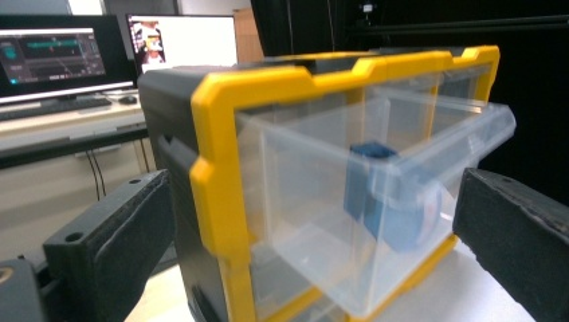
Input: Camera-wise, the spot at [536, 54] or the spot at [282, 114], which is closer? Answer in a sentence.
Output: The spot at [282, 114] is closer.
